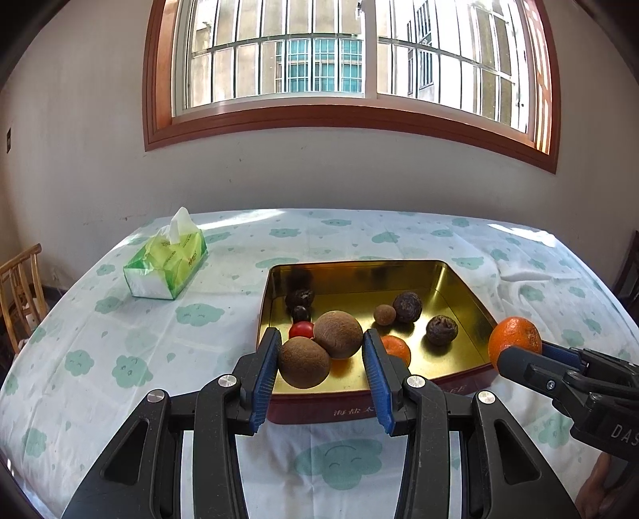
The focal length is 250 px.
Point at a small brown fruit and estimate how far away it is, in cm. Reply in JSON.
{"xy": [338, 332], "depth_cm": 11.4}
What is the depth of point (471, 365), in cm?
21.8
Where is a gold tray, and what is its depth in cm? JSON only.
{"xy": [354, 287], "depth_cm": 32.5}
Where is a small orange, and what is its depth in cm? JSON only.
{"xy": [520, 332], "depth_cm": 10.7}
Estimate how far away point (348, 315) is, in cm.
12.3
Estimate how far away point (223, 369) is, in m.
0.221
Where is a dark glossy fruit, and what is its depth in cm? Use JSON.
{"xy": [407, 303], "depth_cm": 27.4}
